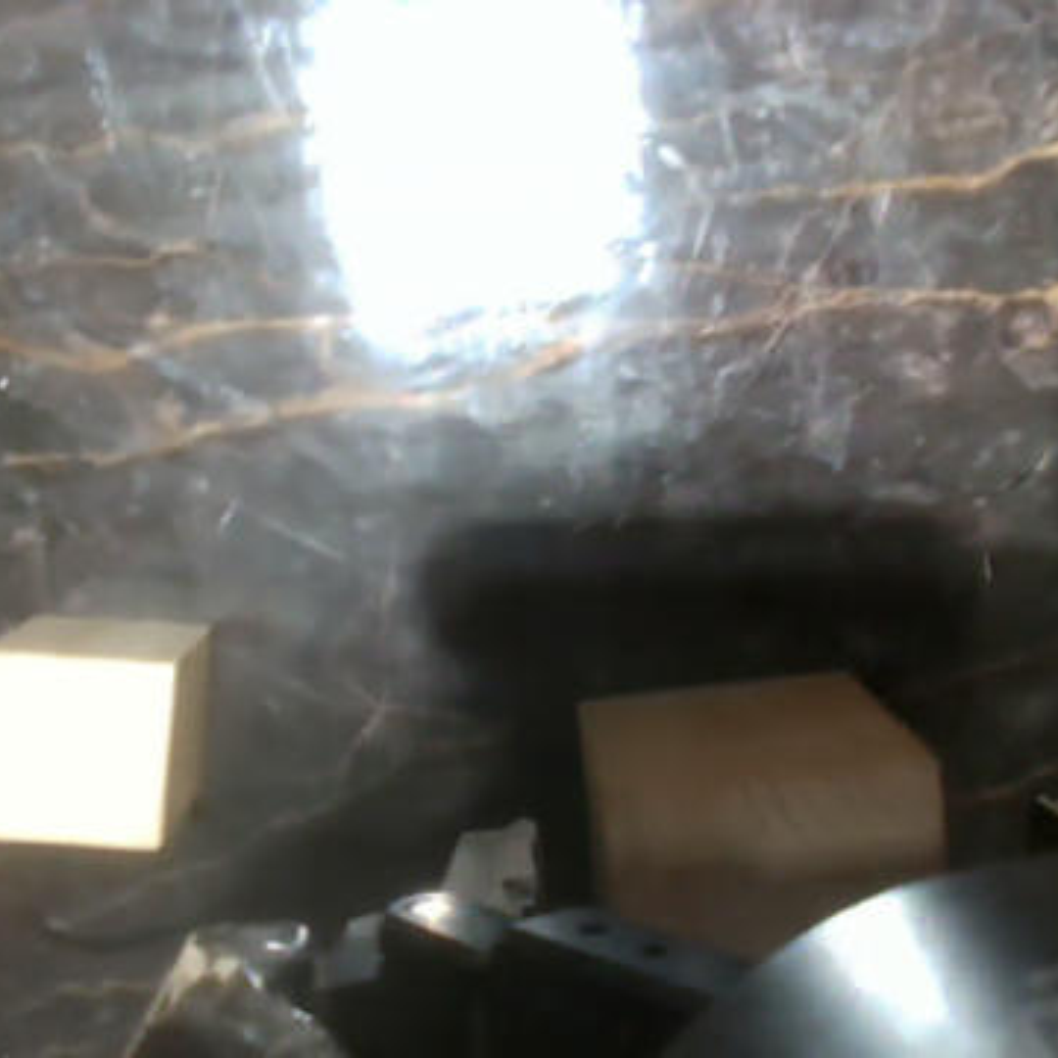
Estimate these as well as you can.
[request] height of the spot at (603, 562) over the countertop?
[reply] 0 cm
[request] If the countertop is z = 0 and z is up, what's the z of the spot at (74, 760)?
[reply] 3 cm
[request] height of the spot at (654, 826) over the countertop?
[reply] 7 cm
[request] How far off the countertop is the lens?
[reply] 23 cm
